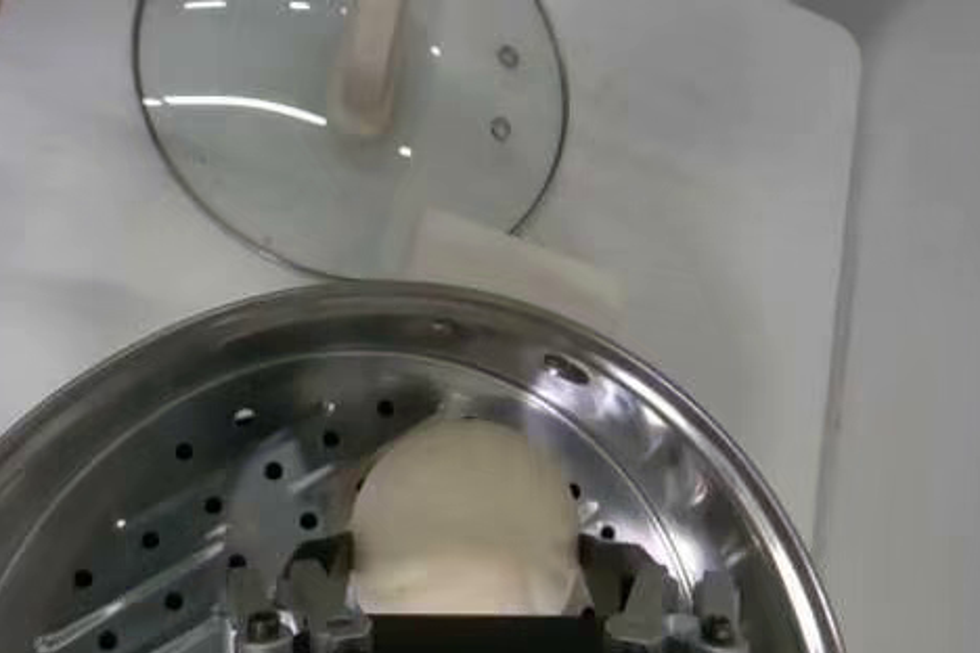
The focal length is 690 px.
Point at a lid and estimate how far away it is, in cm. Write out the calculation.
Pixel: (346, 116)
Endpoints: (156, 139), (562, 139)
Apparent size = 562 - 156 = 406 px
Real size ≈ 26.1 cm
Distance from the camera = focal length · real size / apparent size = 690 · 26.1 / 406 = 44.4 cm
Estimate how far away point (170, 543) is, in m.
0.246
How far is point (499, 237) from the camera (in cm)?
24.0
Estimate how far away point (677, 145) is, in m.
0.495
